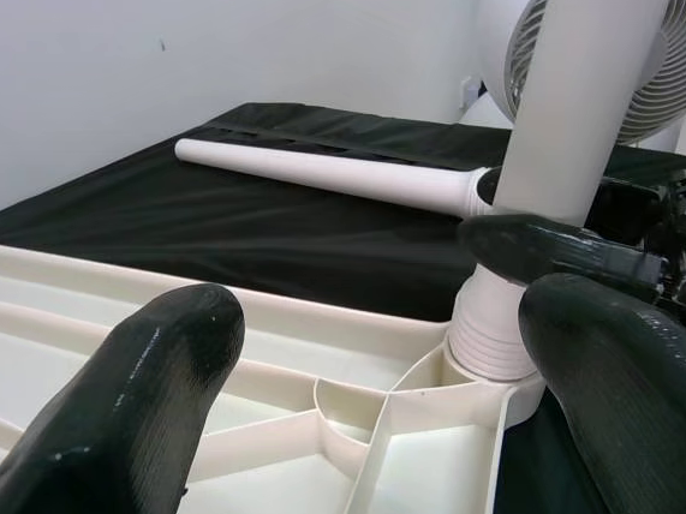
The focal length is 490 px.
At what distance from the camera does the point at (176, 54) appear?
Answer:
61.2 centimeters
Let me check the distance from the white fan at (642, 46) to the point at (365, 202).
Answer:
30.7 centimeters
Next: depth of the white fan at (642, 46) minus depth of the point at (121, 413).
Answer:
10.7 centimeters
Okay, the point at (355, 497) versus the point at (375, 402): which one's closer to the camera?
Answer:
The point at (355, 497)
Nearer to camera: the point at (365, 202), or the point at (178, 125)?
Answer:
The point at (365, 202)
What's the distance from my viewpoint to the point at (490, 267)?
Answer:
20.7 centimeters
distance from the point at (490, 267) to the point at (121, 413)?
Answer:
17.2 centimeters
